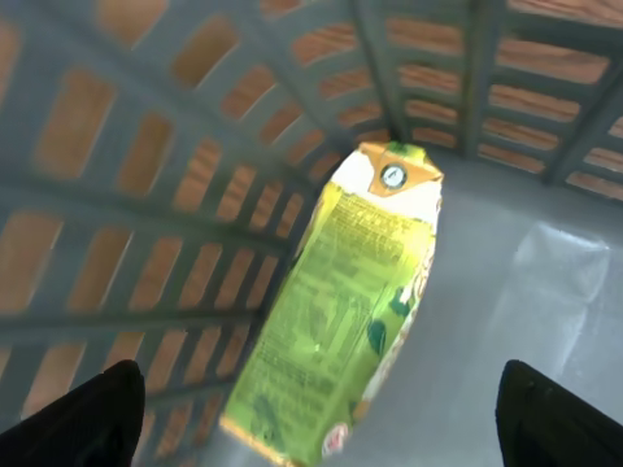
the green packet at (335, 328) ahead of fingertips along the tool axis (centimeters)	6.8
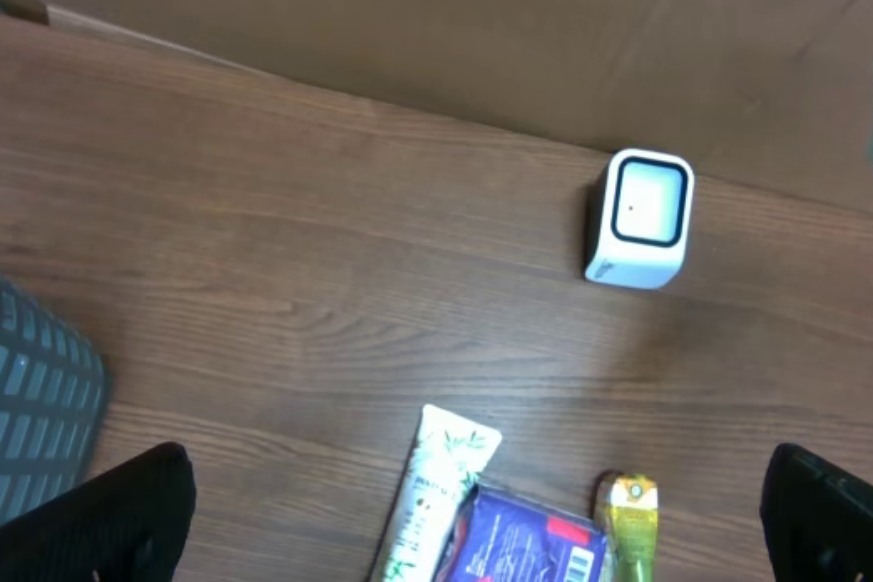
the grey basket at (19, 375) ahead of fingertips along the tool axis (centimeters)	20.2
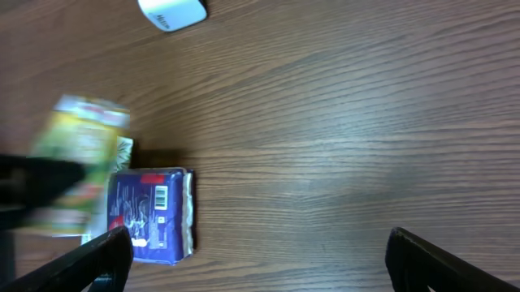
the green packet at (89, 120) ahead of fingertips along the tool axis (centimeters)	16.5
